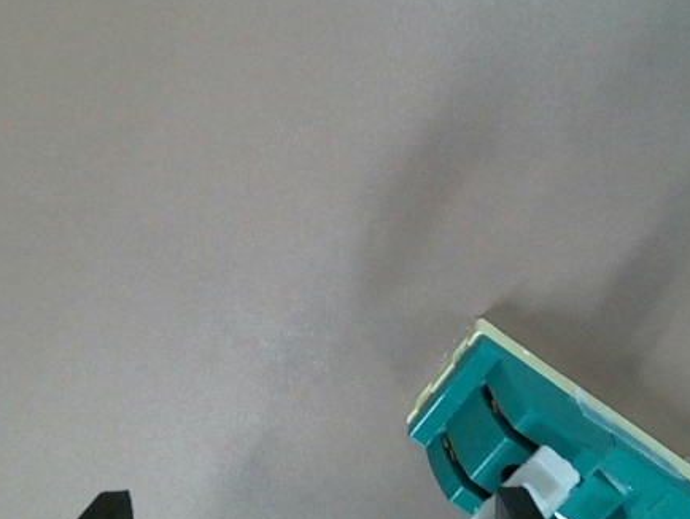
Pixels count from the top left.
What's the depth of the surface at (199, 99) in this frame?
The camera sees the surface at (199, 99) at a depth of 0.225 m.
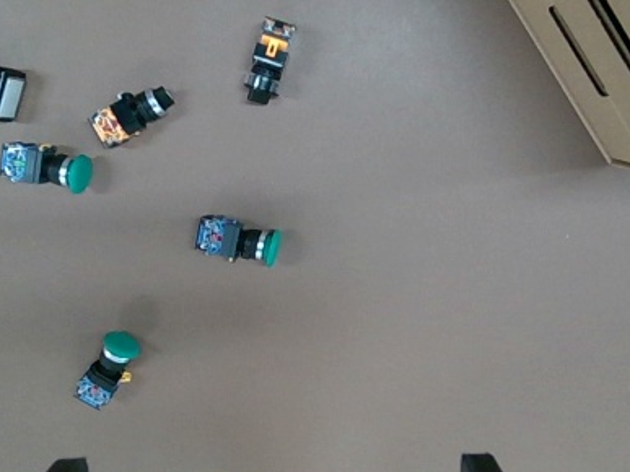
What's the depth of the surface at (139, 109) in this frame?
The camera sees the surface at (139, 109) at a depth of 0.589 m.
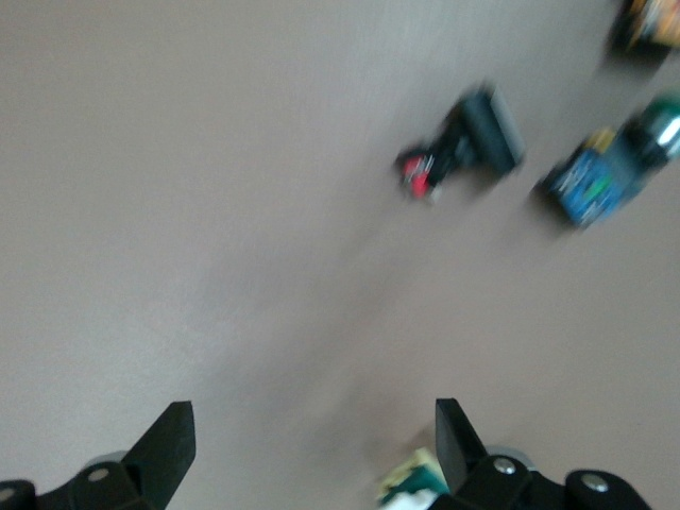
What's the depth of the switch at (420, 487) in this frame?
The camera sees the switch at (420, 487) at a depth of 0.274 m.
